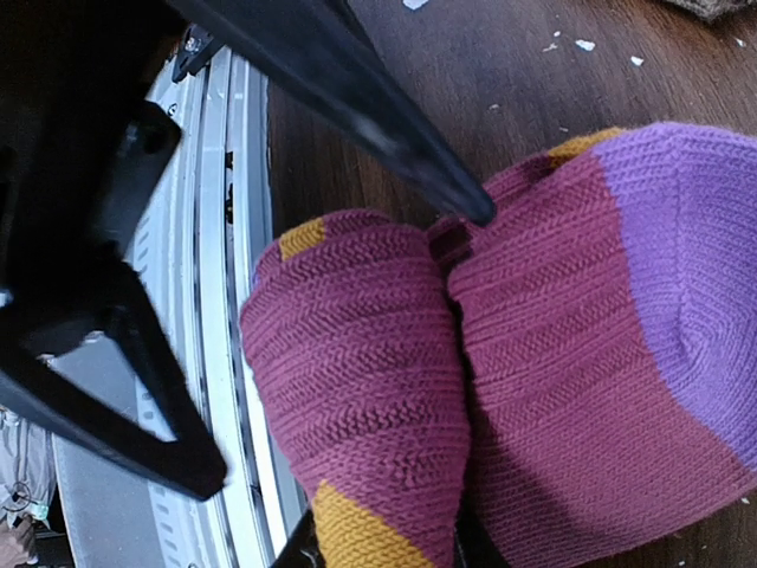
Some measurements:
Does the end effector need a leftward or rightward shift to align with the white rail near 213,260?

It's left for the white rail near 213,260.

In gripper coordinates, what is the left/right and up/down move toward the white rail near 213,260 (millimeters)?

Move the gripper 79 mm to the left and 27 mm up.

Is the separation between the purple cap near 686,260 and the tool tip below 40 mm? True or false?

False.

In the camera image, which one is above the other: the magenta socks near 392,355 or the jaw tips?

In the camera image, the magenta socks near 392,355 is above the jaw tips.

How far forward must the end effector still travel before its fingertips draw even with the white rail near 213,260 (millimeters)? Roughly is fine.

About 99 mm along the axis.

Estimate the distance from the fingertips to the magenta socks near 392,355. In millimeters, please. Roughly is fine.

Estimated at 47 mm.

